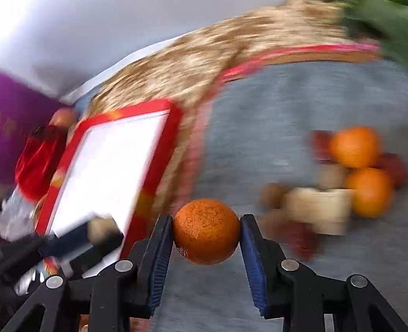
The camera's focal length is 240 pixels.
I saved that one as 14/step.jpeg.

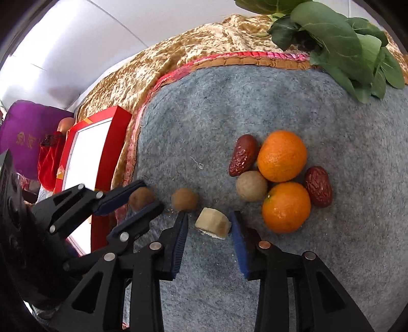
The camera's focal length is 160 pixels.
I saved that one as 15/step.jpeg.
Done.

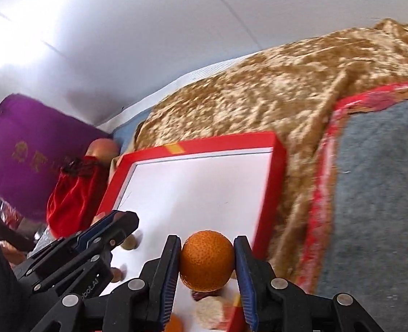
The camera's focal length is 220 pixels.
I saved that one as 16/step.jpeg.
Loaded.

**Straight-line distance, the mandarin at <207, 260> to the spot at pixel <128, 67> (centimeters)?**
44.9

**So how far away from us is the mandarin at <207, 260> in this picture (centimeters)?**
9.9

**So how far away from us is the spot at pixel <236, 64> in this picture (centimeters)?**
31.5

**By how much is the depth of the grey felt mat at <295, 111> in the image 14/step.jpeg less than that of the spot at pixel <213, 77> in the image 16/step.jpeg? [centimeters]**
13.7

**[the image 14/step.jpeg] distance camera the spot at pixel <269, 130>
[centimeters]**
20.3

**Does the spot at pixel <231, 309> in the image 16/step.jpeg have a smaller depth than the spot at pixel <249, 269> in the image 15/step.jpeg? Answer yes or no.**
No

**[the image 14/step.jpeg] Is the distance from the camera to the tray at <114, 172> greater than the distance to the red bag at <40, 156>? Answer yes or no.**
No

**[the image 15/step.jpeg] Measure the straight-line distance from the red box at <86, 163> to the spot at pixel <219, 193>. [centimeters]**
26.2

